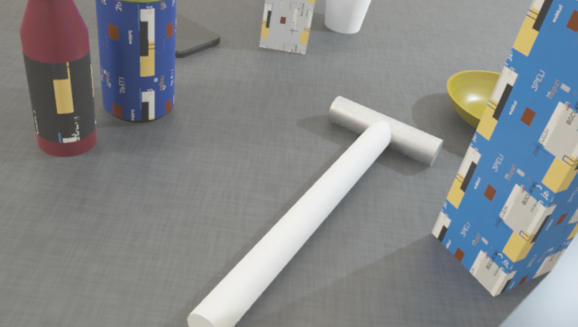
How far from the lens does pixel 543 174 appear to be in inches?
13.61

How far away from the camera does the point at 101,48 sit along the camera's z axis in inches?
18.48

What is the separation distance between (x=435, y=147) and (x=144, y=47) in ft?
0.893

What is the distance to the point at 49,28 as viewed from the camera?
389mm

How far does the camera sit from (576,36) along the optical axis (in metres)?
0.309

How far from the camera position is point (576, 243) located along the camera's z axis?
46.5 cm

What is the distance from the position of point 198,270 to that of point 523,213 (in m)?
0.223

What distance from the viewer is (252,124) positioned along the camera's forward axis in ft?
1.749

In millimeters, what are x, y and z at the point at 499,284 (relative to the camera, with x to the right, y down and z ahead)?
(152, 87, 396)

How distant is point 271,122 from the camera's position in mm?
540

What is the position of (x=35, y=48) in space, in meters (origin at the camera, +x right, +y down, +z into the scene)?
(-0.182, -0.083, 0.395)

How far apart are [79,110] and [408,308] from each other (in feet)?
0.958

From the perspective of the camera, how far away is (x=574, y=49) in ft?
1.022

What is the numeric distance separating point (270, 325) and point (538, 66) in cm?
23.3

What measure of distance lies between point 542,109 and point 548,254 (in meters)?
0.129

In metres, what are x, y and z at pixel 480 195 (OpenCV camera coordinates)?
(0.138, 0.023, 0.394)

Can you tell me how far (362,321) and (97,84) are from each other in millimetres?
351

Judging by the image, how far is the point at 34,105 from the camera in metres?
0.430
